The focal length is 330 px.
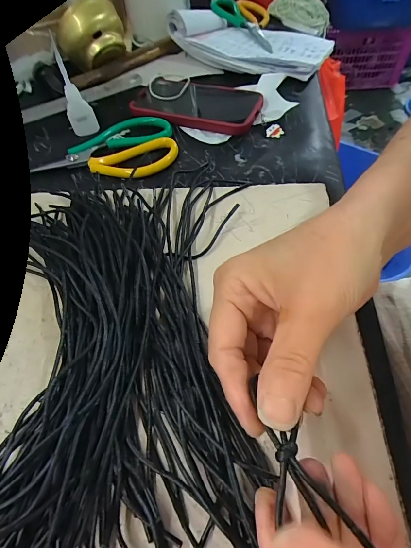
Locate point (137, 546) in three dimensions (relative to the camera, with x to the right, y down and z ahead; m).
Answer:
(-0.036, 0.143, 0.176)

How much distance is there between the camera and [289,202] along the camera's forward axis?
0.30m

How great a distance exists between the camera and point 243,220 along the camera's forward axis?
29.7 centimetres

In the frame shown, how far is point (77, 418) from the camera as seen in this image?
0.633 feet

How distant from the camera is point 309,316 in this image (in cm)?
14.7

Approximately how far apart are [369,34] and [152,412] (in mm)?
2229

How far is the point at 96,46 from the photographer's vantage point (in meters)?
0.48

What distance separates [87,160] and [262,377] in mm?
346

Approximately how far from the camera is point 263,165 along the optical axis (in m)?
0.36

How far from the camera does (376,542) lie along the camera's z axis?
134mm

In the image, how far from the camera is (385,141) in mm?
1657

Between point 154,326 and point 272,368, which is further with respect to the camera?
point 154,326

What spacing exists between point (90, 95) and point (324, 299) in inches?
17.82

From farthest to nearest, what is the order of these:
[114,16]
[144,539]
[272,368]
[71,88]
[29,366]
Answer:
1. [114,16]
2. [71,88]
3. [29,366]
4. [144,539]
5. [272,368]

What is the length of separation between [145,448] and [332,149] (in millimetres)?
357

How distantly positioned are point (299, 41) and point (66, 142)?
0.40 m

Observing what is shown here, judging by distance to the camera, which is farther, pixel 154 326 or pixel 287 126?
pixel 287 126

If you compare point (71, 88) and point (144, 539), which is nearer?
point (144, 539)

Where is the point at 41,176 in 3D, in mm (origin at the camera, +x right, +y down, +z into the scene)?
(-194, -116, 396)

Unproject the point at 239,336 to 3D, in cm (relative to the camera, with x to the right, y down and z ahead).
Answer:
(1.7, 3.1, 16.4)

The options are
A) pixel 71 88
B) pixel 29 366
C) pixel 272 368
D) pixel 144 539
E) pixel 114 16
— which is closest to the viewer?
pixel 272 368

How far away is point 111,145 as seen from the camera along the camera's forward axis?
40.8 cm

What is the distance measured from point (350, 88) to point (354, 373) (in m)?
2.21
